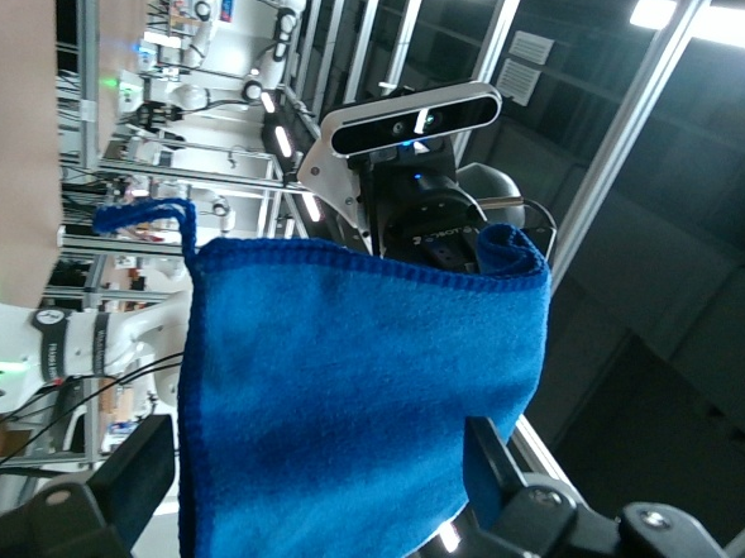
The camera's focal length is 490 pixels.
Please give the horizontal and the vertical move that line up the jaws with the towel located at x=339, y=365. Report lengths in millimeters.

right by 7, then up by 32

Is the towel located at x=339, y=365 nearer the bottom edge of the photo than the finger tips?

no

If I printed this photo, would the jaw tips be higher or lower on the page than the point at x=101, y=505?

higher

